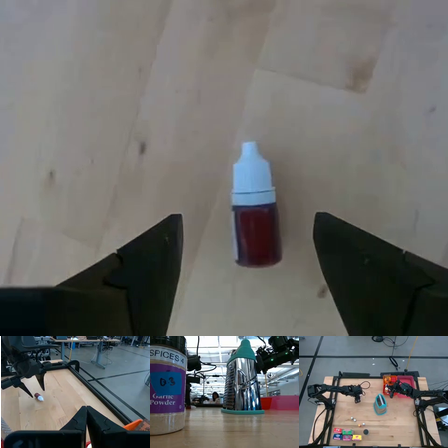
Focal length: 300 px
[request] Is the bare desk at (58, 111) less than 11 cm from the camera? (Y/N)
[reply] N.
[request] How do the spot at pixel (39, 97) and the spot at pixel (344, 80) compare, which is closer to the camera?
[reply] The spot at pixel (344, 80).
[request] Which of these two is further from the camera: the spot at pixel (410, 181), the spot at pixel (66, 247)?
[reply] The spot at pixel (66, 247).
